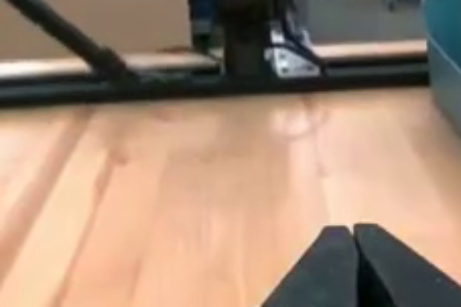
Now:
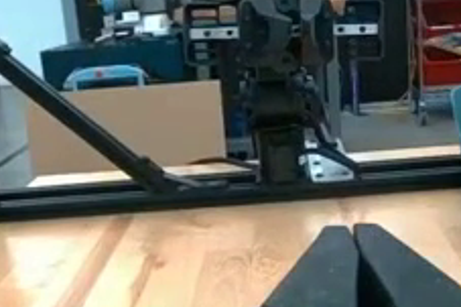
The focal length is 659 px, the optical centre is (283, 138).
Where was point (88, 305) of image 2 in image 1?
[51, 202]
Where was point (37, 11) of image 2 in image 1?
out of view
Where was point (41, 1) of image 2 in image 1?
out of view
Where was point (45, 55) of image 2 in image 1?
out of view
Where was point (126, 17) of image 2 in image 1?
out of view
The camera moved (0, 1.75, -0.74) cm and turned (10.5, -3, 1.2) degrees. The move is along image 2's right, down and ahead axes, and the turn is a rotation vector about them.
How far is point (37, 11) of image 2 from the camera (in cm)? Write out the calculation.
Match in image 1: out of view, so can't triangulate
Estimated depth ≈ 489.4 cm
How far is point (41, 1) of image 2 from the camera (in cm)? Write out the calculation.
Match in image 1: out of view, so can't triangulate
Estimated depth ≈ 489.1 cm
